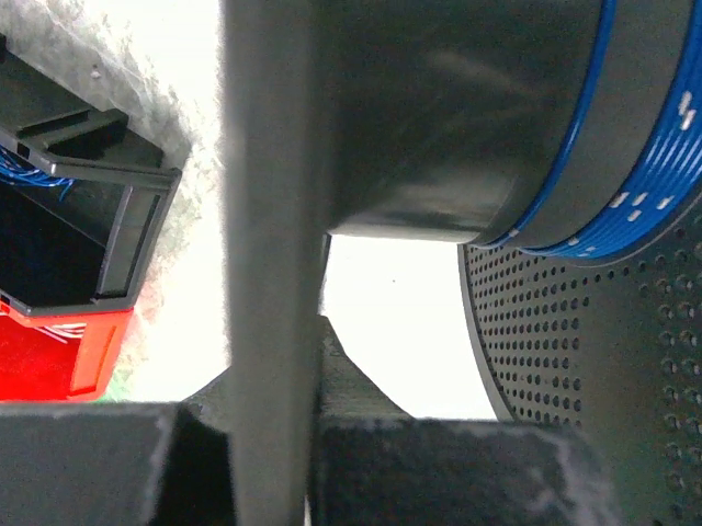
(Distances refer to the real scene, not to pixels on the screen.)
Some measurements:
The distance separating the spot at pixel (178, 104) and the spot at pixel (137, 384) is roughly 10 in.
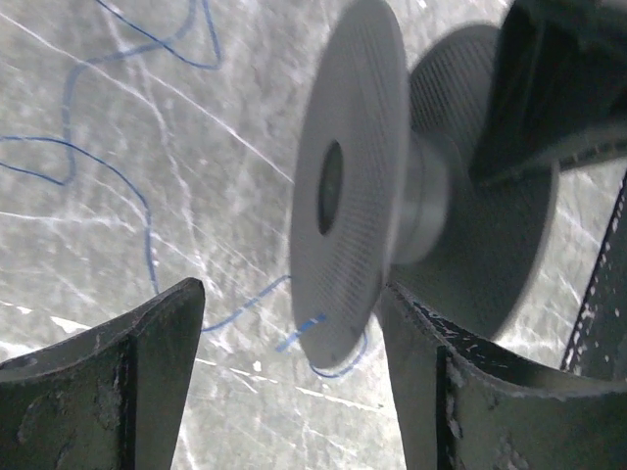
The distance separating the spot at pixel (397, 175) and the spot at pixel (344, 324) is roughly 3 in.
